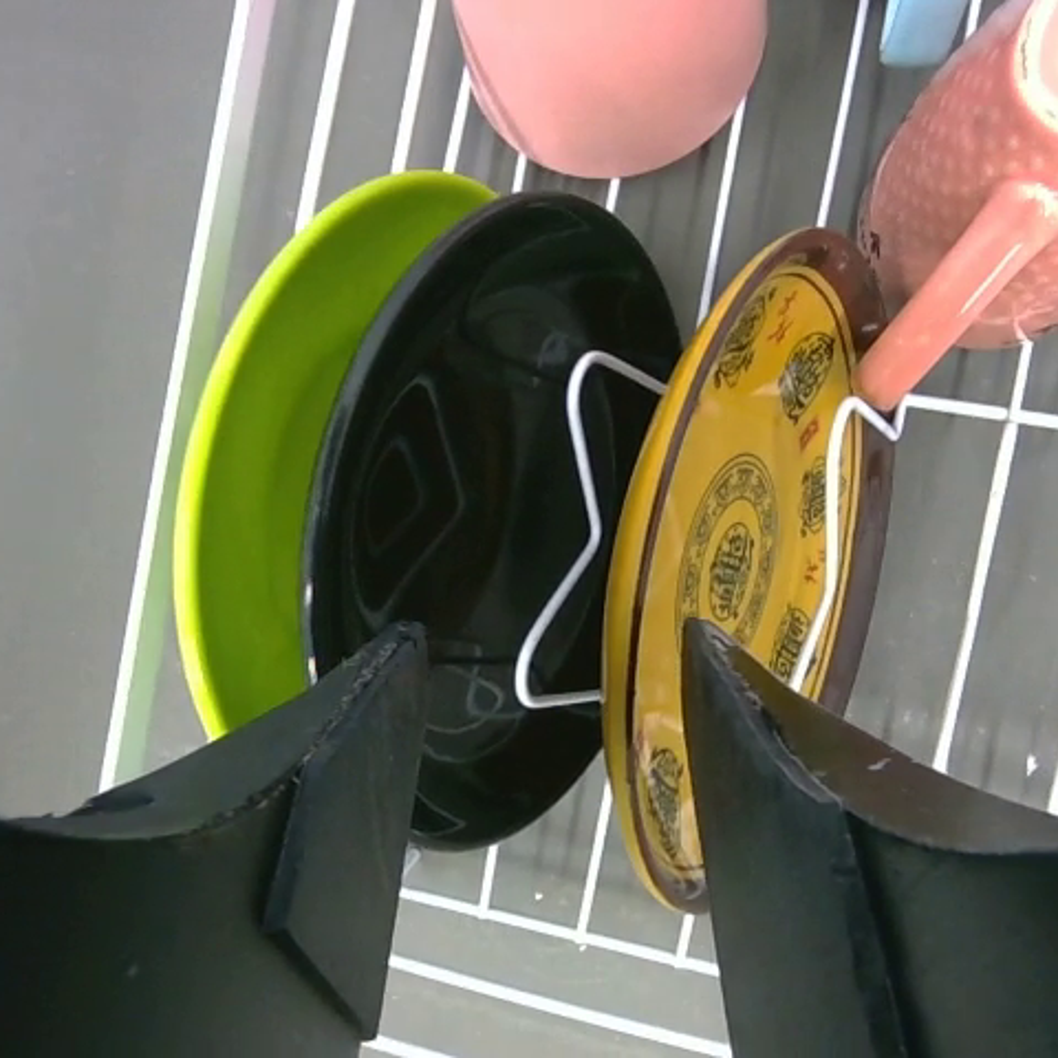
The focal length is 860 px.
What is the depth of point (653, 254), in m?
0.267
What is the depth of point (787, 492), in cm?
21.4
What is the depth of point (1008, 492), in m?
0.254
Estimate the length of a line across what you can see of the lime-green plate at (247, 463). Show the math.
True span ~ 10.5 cm
Edges: (191, 699), (394, 175)
Apparent span = sqrt((394 - 191)**2 + (699 - 175)**2) = 562 px
